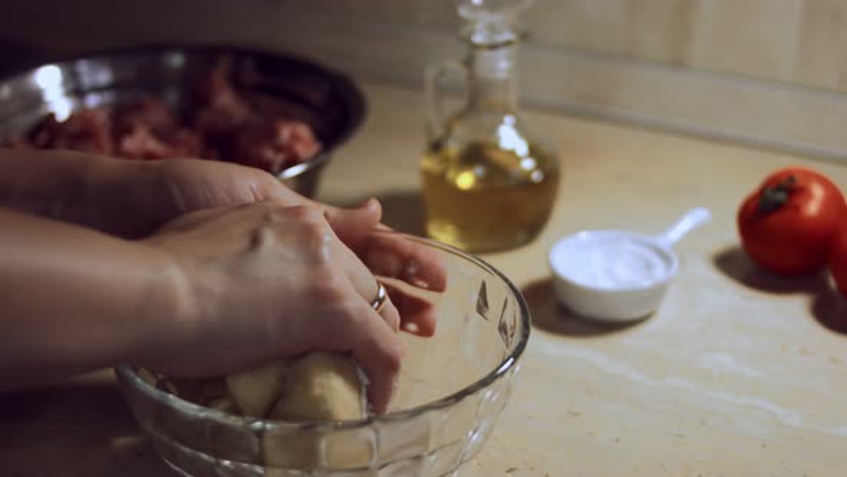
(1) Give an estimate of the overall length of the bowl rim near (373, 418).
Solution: 20.2 centimeters or so.
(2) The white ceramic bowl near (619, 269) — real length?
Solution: Around 11.2 centimeters long.
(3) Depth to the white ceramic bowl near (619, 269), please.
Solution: I'd estimate 105.7 centimeters.
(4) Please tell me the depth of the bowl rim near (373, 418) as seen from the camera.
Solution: The camera is 78.2 centimeters from the bowl rim near (373, 418).
